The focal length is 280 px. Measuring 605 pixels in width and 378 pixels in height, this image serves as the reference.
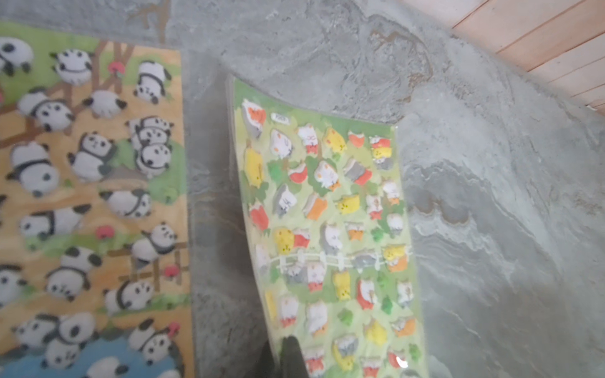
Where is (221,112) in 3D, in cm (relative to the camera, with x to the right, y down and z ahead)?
(-3.0, -2.6, 9.9)

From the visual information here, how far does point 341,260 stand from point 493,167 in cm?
14.6

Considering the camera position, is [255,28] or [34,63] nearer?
[34,63]

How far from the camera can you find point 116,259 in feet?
0.246

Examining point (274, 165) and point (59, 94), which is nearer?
point (59, 94)

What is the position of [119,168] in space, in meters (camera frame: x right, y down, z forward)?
(-0.054, -0.006, 0.079)

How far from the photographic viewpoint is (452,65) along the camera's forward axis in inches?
7.53

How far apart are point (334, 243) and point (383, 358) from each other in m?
0.050

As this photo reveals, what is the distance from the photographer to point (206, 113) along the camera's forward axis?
0.315 ft

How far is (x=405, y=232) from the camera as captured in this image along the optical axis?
14.1cm

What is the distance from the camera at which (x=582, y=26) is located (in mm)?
256

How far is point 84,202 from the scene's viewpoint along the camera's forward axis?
7.3 cm

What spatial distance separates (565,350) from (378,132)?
0.213 metres

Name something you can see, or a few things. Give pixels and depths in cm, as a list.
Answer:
- animal sheet [329, 239]: 11.4 cm
- panda sheet [39, 217]: 6.7 cm

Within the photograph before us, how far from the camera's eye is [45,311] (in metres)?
0.065

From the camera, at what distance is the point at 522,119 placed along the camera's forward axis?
235 millimetres

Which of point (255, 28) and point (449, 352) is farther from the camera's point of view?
point (449, 352)

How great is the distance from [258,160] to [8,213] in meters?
0.070
